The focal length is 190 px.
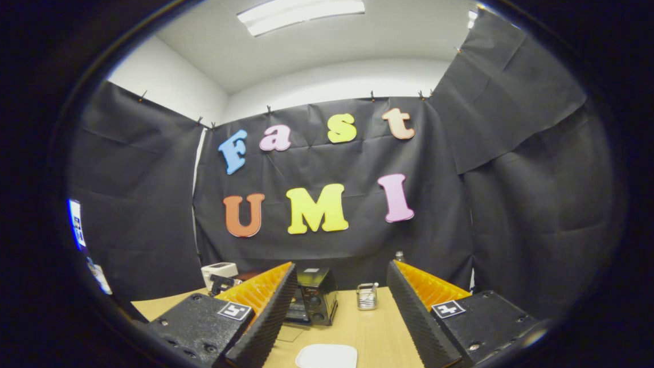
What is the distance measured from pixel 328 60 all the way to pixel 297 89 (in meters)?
0.88

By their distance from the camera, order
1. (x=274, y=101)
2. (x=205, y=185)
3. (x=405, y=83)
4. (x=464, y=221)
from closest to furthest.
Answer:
(x=464, y=221)
(x=205, y=185)
(x=405, y=83)
(x=274, y=101)

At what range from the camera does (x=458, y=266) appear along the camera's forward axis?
2.342ft

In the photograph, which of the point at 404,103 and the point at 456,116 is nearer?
the point at 456,116

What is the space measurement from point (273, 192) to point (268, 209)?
128mm

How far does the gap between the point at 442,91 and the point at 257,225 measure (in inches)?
64.81

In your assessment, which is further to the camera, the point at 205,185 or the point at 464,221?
the point at 205,185

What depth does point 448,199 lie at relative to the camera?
2.858 ft

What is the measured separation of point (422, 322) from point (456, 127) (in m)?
1.22

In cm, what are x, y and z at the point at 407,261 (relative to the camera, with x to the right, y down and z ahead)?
(42.7, 46.6, 82.8)

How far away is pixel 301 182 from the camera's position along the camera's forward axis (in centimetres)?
114.0

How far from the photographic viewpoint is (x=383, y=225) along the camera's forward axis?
0.93 meters

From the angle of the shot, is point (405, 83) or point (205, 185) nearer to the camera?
point (205, 185)

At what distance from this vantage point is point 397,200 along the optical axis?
95.1 centimetres

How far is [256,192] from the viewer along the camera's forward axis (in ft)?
3.72

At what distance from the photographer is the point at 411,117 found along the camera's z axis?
116.1 cm

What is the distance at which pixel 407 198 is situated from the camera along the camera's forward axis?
94.2cm

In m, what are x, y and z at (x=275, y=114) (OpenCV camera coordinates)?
(-0.430, -0.647, 1.368)

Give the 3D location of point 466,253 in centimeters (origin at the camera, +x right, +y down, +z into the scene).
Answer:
(76.7, 43.1, 72.1)

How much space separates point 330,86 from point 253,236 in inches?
77.88

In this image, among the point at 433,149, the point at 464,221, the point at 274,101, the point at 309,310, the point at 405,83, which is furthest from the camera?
the point at 274,101

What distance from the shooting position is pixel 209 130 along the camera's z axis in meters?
1.43

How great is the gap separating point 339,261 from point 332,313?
1.442 feet
